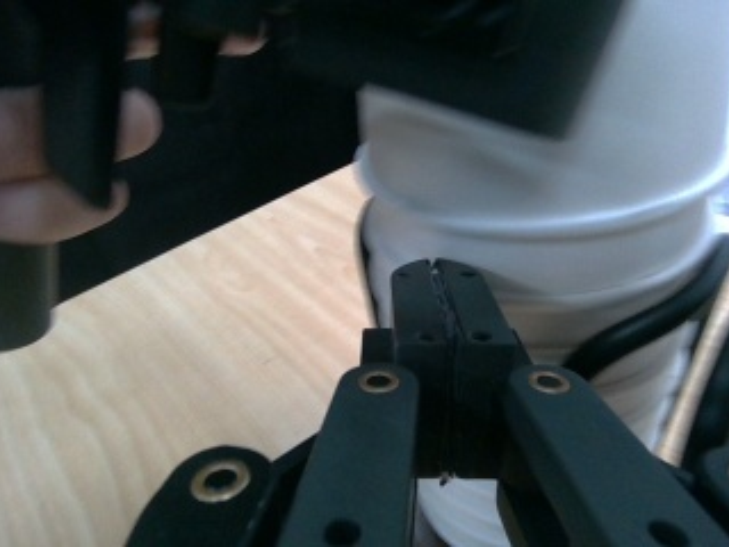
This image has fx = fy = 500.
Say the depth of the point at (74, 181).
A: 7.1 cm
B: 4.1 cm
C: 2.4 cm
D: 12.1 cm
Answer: A
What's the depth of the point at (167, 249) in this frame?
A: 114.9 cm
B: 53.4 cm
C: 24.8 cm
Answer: A
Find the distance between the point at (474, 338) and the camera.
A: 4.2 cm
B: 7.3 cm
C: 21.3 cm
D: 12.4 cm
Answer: B
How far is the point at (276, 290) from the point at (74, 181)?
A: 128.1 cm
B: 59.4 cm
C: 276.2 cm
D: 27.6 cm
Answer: D
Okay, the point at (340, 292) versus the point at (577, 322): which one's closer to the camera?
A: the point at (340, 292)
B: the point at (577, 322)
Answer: B
